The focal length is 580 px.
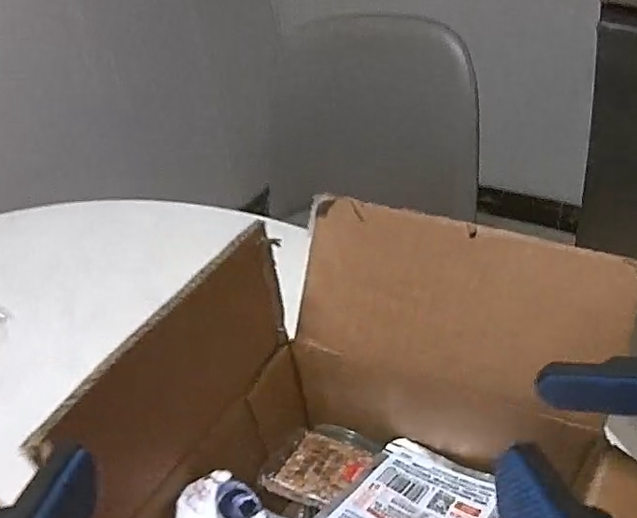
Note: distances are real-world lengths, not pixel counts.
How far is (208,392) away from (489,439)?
0.425 feet

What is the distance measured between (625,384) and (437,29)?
2.988 feet

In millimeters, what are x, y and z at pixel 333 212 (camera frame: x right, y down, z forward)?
(7, -21, 264)

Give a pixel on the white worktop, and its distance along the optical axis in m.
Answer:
(77, 277), 0.554 m

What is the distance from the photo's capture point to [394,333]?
253 mm

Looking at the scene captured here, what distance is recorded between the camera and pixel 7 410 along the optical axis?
0.415 m

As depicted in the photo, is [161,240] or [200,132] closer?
[161,240]

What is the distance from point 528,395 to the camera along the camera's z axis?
228 millimetres

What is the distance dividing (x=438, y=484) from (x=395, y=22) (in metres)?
0.907

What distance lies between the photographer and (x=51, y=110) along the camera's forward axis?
122.9 centimetres

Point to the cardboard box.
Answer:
[448,305]

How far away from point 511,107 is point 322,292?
1714 mm

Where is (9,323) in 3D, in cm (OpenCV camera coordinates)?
(-30.7, 6.1, 50.8)

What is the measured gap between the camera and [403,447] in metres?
0.265

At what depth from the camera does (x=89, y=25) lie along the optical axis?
1258 mm

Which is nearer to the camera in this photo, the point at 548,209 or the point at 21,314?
the point at 21,314

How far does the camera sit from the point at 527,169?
6.192 feet

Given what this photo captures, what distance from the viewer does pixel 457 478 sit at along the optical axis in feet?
0.810

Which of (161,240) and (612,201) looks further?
(612,201)
